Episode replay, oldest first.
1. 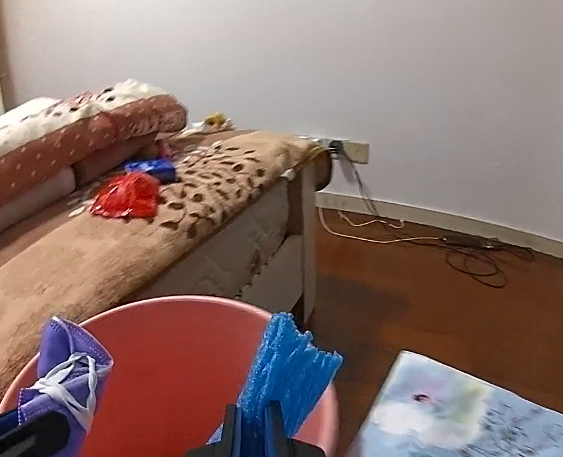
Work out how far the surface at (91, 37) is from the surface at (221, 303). 223.2 cm
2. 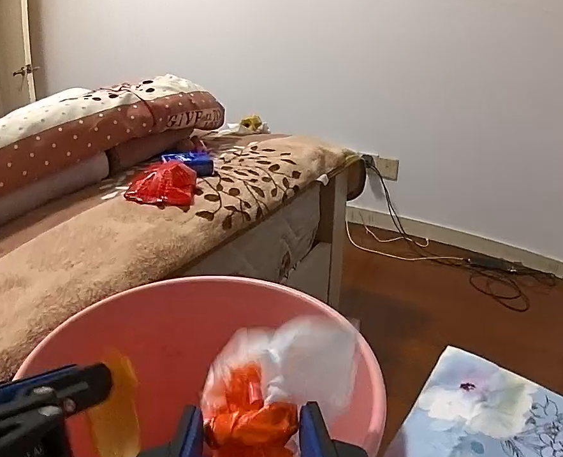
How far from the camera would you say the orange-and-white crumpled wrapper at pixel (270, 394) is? 10.7 cm
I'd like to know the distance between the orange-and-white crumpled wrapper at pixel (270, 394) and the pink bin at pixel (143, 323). 20.6 cm
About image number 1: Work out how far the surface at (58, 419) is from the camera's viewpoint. 13.1 cm
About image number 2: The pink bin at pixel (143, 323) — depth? 28.4 cm
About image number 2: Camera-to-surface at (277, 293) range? 28.0 cm
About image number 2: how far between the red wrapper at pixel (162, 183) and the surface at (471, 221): 138.2 cm
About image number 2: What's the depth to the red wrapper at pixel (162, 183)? 51.7 cm
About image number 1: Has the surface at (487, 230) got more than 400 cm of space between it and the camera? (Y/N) N
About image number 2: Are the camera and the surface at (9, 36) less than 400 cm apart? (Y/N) Y
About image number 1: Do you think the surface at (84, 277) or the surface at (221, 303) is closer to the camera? the surface at (221, 303)
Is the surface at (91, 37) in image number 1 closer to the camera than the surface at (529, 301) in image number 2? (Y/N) N
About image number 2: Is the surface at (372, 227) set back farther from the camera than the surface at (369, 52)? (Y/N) Y
